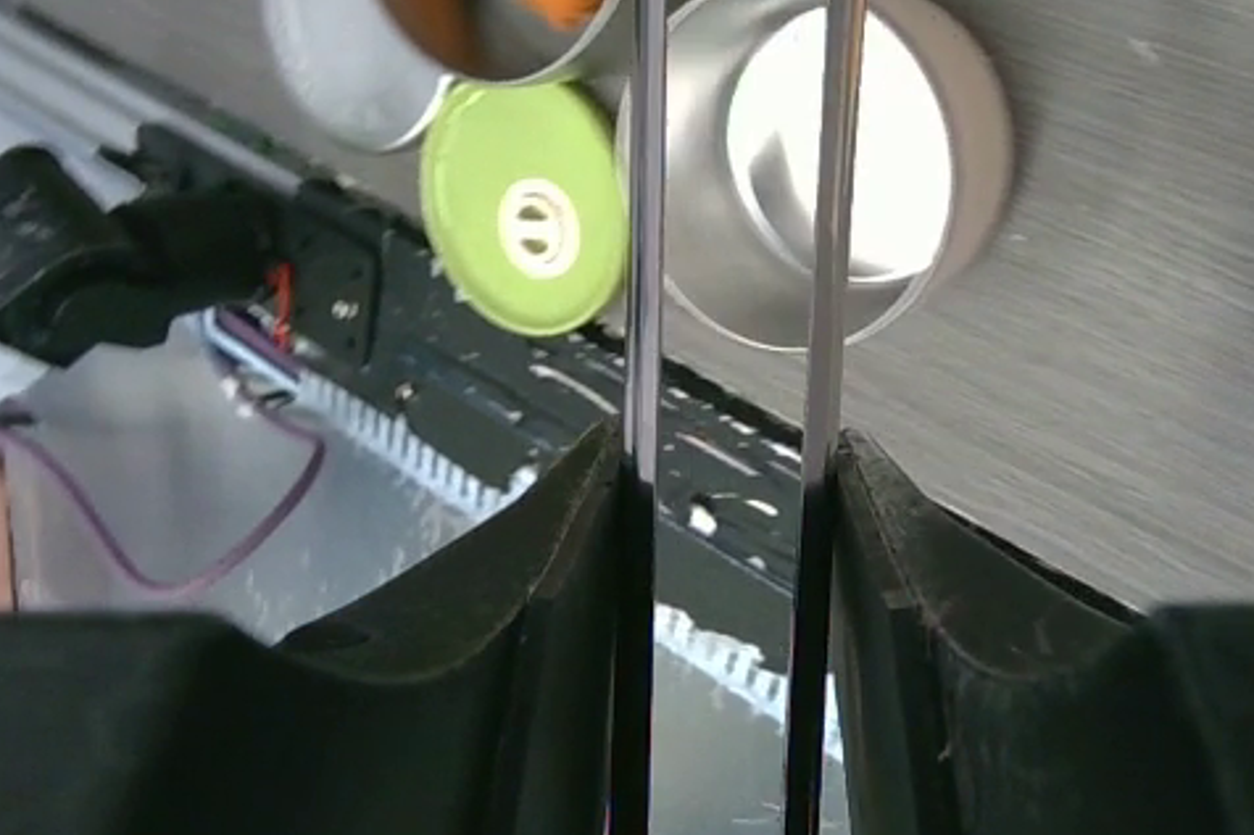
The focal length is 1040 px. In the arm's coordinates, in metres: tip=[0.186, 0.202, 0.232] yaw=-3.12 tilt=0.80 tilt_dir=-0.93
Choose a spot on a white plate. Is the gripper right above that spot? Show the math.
White plate: pixel (351, 69)
Spot straight below the gripper: (1091, 227)
Gap right in the picture: about -0.331 m
Gap up in the picture: about 0.047 m
Picture right, in the arm's axes = (cos(yaw), sin(yaw)) = (cos(-3.12), sin(-3.12)) = (-1.000, -0.022)
Picture up, in the arm's axes = (-sin(yaw), cos(yaw)) = (0.022, -1.000)
Move = gap right * picture right + gap up * picture up = -0.331 * (-1.000, -0.022) + 0.047 * (0.022, -1.000) = (0.332, -0.040) m
New position = tip + move = (0.186, 0.202) + (0.332, -0.040) = (0.518, 0.162) m
Distance to move = sqrt(0.332^2 + (-0.040)^2) = 0.334 m
Lined up (within 0.02 m)? 0.334 >= 0.02, so no
